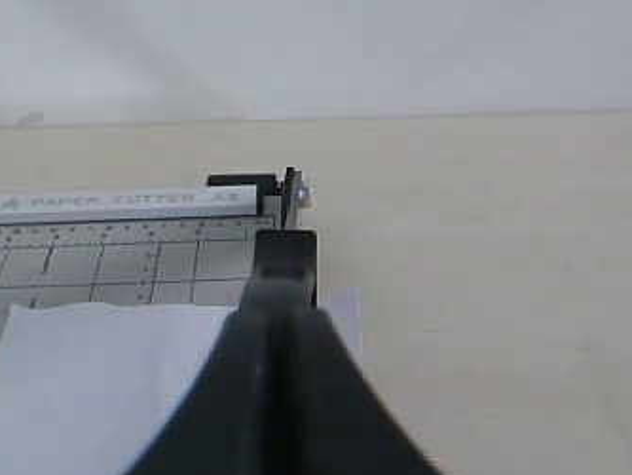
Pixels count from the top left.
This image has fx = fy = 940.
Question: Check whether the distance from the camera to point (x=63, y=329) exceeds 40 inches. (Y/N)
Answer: N

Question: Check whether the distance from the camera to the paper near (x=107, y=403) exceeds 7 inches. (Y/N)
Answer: Y

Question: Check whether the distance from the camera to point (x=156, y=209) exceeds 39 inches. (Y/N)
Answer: N

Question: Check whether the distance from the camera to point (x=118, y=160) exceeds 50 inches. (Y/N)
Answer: N

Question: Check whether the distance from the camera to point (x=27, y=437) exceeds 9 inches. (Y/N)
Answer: Y

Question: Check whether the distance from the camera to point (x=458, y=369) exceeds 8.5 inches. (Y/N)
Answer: Y

